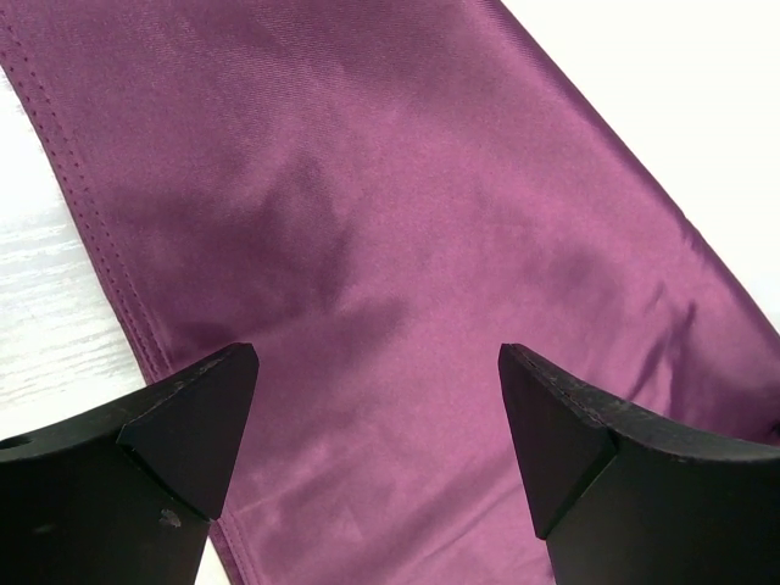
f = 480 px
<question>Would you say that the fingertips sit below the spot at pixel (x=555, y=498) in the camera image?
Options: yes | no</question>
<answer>no</answer>
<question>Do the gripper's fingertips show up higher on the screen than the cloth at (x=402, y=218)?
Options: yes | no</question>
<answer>no</answer>
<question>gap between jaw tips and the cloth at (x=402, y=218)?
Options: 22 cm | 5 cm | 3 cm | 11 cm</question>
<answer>5 cm</answer>
